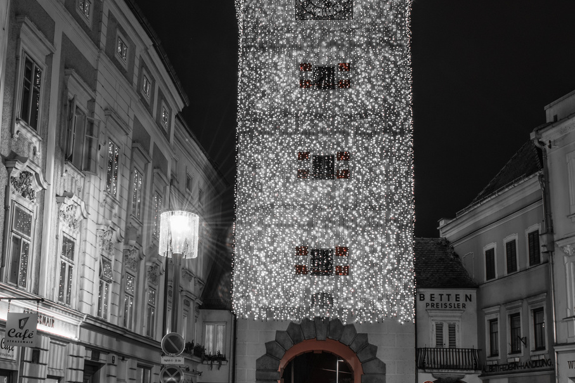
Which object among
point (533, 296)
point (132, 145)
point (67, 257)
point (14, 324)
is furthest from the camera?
point (533, 296)

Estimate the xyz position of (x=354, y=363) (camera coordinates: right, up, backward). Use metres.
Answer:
(3.15, -8.20, -41.38)

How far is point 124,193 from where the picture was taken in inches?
1176

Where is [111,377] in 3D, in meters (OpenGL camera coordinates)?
(-5.84, -6.18, -28.00)

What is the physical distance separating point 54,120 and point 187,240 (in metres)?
4.87

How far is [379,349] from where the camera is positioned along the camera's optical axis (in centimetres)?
3904

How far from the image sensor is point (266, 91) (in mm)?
39505

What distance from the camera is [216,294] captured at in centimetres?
4789

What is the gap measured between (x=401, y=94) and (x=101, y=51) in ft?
55.0

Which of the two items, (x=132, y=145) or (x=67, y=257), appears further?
(x=132, y=145)

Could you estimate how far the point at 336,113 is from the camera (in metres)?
39.4

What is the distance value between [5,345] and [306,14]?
26.1 meters

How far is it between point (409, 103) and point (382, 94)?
129cm

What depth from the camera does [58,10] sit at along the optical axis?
22.8m

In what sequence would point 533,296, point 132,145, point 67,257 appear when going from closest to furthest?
point 67,257
point 132,145
point 533,296

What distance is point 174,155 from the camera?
3960cm

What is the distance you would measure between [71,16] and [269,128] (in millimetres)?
16267

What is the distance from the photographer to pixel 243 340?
39.3 meters

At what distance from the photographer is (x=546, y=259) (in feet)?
116

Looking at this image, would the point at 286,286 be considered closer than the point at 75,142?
No

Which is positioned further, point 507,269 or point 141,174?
point 507,269

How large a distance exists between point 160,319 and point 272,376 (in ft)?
21.2

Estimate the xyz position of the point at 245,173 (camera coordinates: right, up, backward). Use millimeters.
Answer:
(-1952, 828, -38973)
